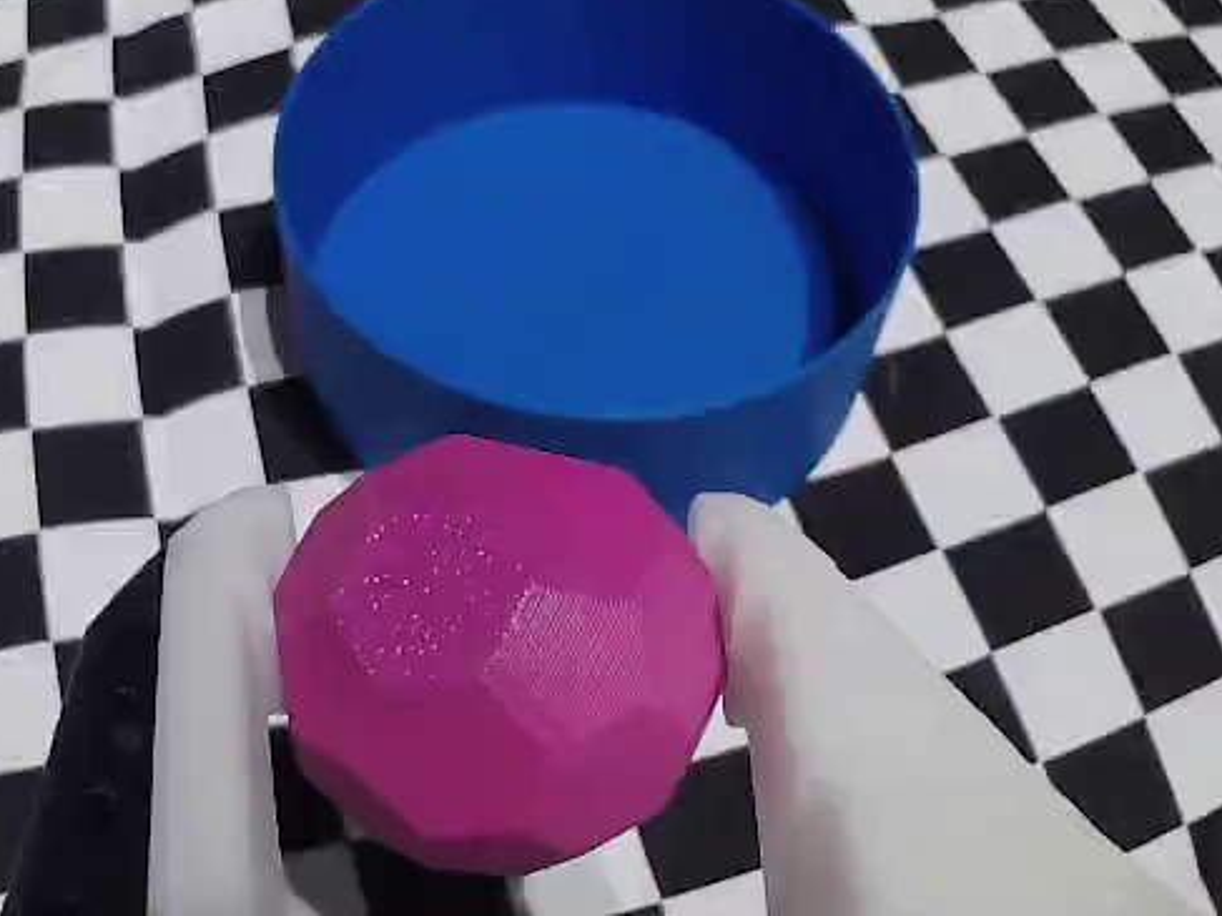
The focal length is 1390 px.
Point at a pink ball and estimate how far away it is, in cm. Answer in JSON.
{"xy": [500, 646], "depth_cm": 9.7}
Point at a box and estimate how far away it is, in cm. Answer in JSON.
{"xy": [595, 212], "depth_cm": 25.4}
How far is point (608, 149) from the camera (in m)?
0.263
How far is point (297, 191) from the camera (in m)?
0.218
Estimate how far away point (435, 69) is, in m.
0.252
